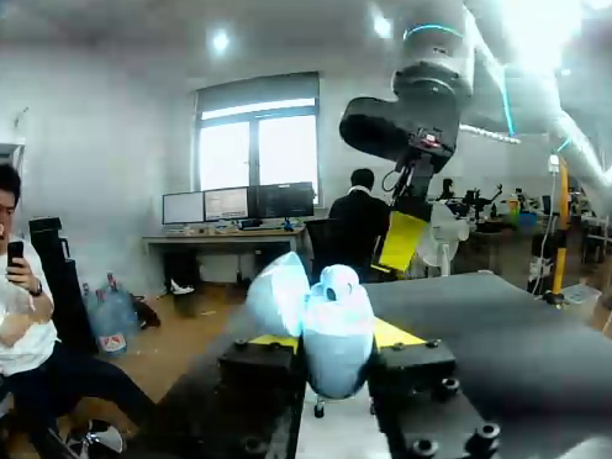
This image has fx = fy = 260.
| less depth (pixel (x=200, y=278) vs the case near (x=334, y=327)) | The case near (x=334, y=327) |
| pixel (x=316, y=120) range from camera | 2.9 metres |
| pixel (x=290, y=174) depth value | 3.0 metres |
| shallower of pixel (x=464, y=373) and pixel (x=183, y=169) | Pixel (x=464, y=373) |
